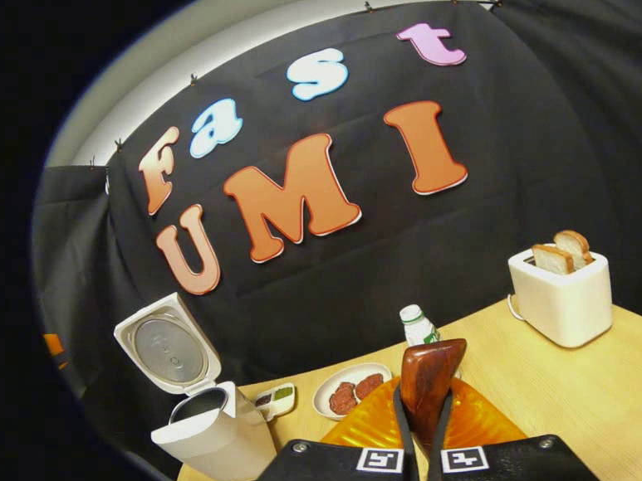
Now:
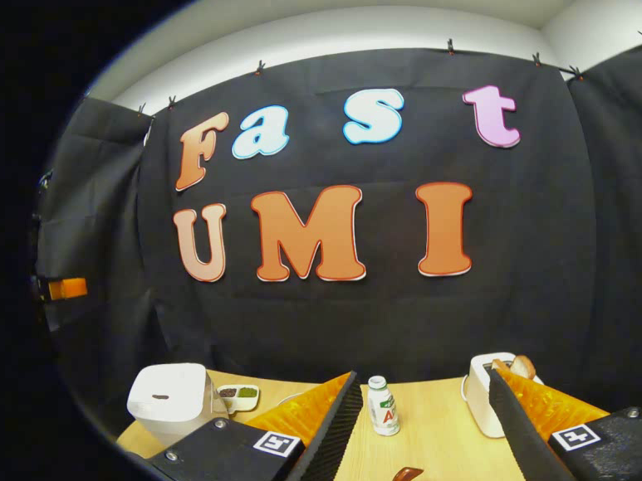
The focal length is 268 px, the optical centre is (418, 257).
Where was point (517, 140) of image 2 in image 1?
[464, 57]
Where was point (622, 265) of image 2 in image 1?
[617, 141]
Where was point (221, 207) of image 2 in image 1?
[196, 208]
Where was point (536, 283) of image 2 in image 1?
[541, 181]
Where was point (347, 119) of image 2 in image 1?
[293, 84]
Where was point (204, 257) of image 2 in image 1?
[197, 267]
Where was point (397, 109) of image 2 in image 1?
[339, 62]
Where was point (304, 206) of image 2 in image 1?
[276, 171]
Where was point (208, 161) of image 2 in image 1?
[170, 174]
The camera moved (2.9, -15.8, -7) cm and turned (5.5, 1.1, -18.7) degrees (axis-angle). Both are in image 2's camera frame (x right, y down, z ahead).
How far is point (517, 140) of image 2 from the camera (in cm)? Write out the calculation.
Same point in image 1: (464, 57)
Lens distortion: too large to triangulate
Depth ≈ 76.1 cm
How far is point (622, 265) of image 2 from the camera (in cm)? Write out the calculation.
Same point in image 1: (617, 141)
Lens distortion: too large to triangulate
Depth ≈ 65.8 cm
